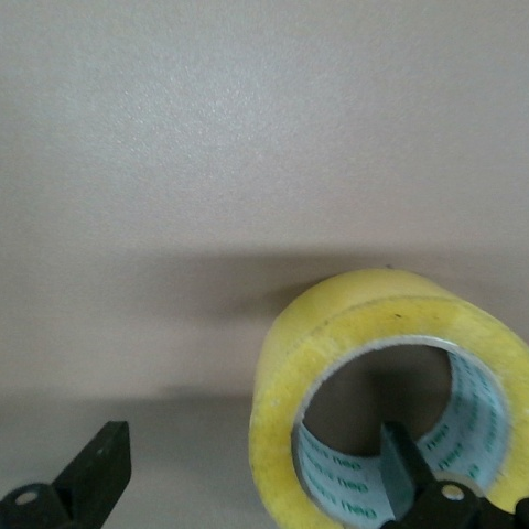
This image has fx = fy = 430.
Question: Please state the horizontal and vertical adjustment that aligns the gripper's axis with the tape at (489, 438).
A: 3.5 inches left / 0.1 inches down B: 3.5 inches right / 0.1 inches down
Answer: B: 3.5 inches right / 0.1 inches down

